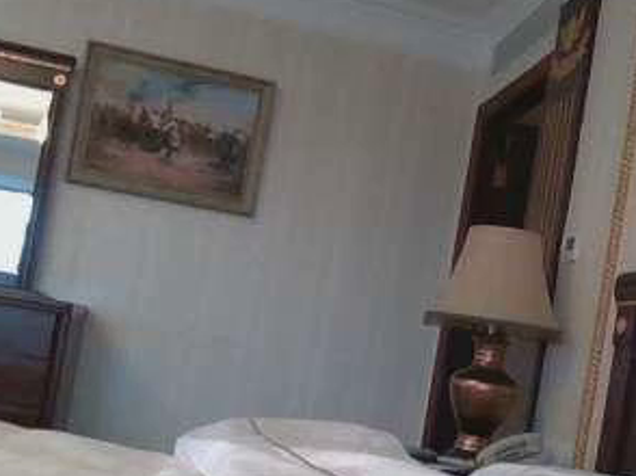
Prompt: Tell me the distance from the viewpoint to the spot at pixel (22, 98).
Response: 366.0 cm

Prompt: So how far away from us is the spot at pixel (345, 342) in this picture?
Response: 379.3 cm

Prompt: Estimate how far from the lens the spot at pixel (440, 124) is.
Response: 397.3 cm

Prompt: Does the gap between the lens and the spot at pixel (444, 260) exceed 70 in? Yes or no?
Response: yes

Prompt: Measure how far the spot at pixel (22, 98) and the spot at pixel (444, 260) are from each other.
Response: 192.4 cm

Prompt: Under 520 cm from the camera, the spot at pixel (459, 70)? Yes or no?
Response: yes

